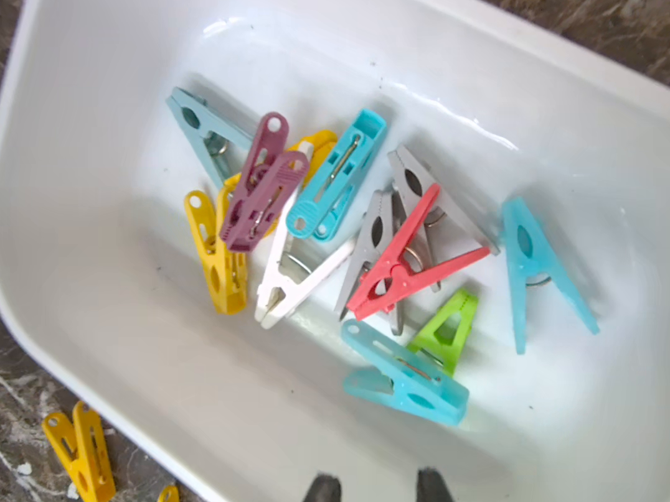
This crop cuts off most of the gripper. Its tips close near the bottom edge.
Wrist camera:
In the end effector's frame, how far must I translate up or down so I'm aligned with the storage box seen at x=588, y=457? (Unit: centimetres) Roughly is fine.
down by 4
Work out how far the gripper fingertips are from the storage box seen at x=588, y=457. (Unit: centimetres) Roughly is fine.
9
